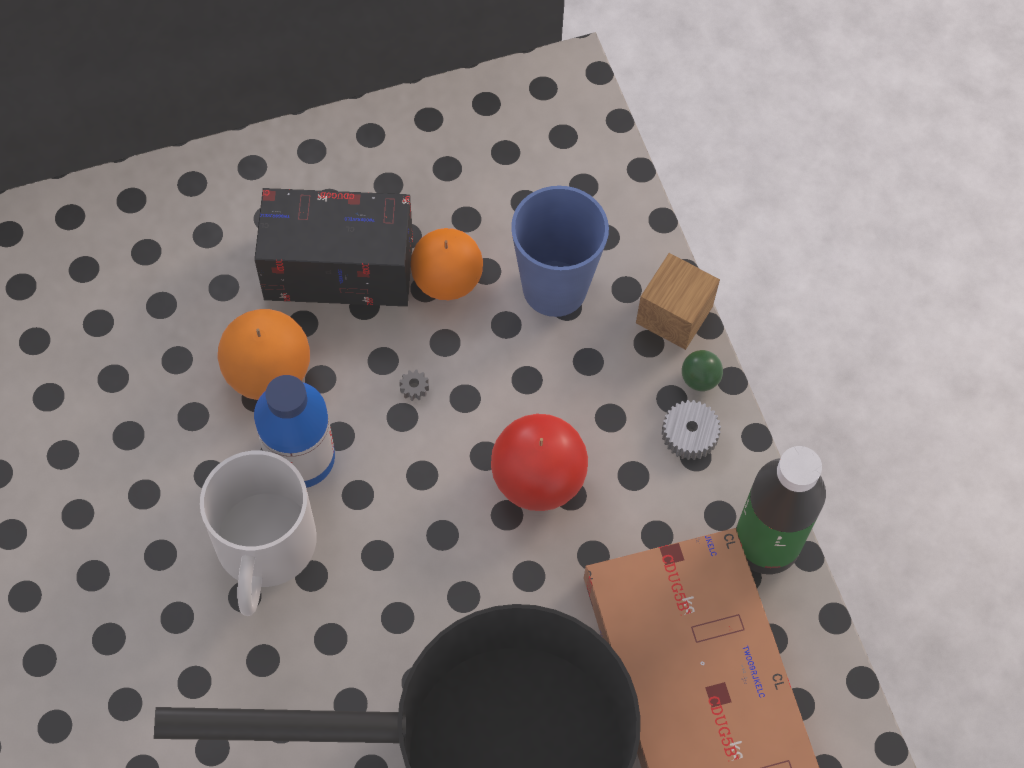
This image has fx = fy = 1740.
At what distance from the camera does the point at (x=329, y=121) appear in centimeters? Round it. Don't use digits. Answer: one hundred fifty-three centimetres
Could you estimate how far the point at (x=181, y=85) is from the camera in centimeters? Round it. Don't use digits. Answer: one hundred sixty-two centimetres
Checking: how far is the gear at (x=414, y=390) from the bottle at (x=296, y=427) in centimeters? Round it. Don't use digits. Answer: fourteen centimetres
